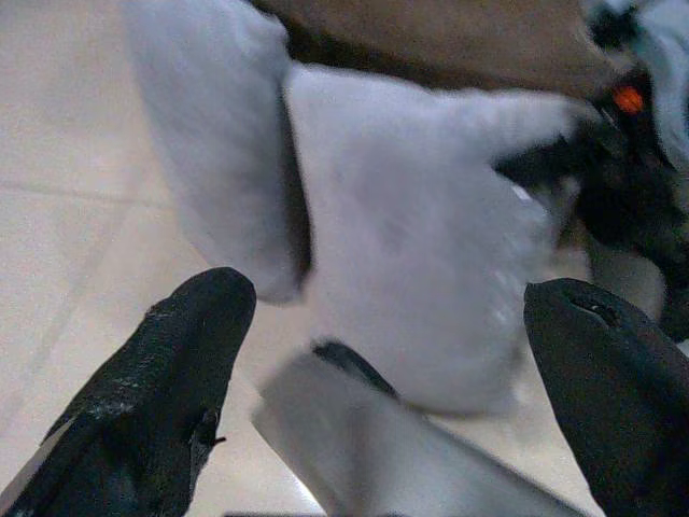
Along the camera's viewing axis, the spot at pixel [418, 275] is 37.0 centimeters out.
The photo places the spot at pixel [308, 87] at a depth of 35.5 centimeters.
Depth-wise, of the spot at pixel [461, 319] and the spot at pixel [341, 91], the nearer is the spot at pixel [341, 91].
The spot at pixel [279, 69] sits 38.0 centimeters from the camera.
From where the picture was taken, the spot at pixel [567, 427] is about 8.5 centimeters away.
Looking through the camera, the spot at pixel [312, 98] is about 35.5 centimeters away.
